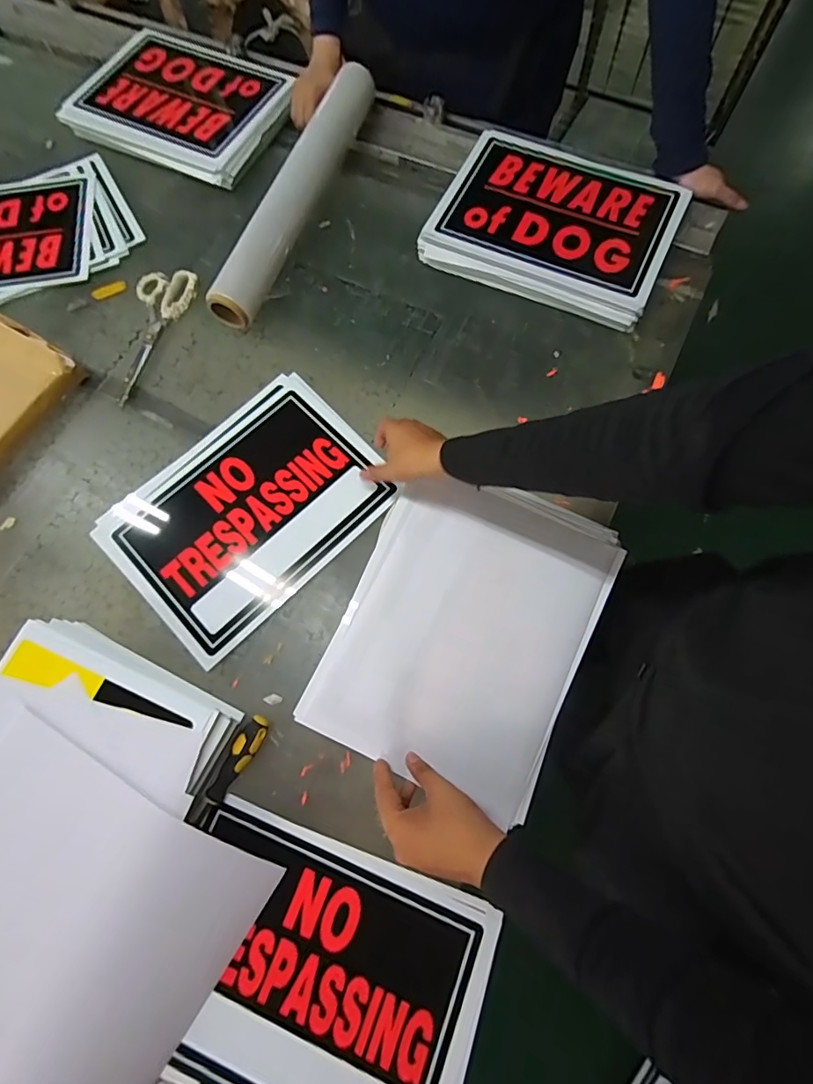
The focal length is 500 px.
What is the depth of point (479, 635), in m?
0.536
